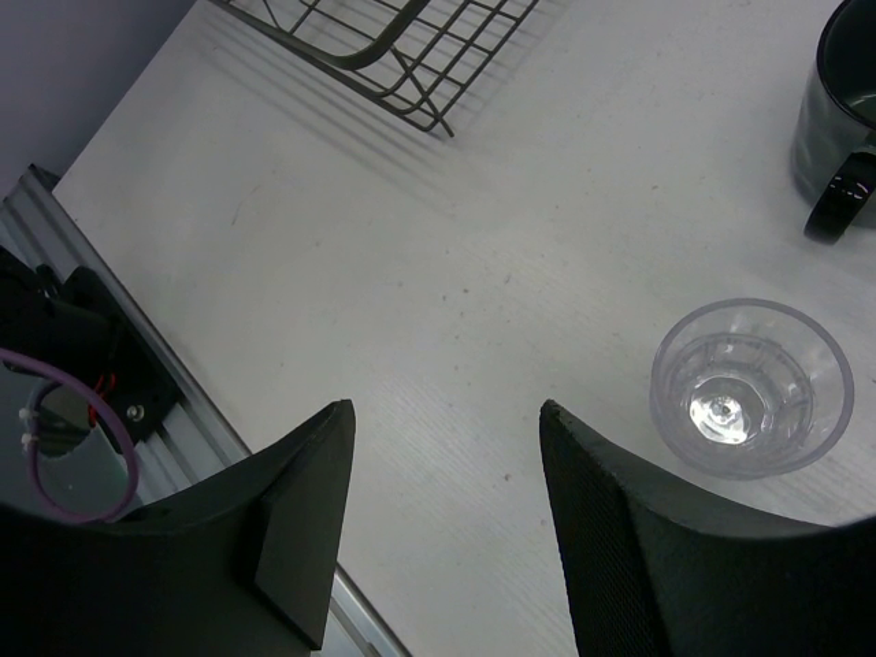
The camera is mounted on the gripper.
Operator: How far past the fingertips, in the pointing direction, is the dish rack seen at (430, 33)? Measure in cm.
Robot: About 38.1 centimetres.
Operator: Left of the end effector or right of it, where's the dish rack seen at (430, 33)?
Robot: The dish rack seen at (430, 33)? left.
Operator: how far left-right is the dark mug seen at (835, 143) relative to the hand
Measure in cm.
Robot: My estimate is 17.2 centimetres right.
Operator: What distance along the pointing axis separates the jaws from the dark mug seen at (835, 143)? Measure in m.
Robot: The dark mug seen at (835, 143) is 0.134 metres ahead.
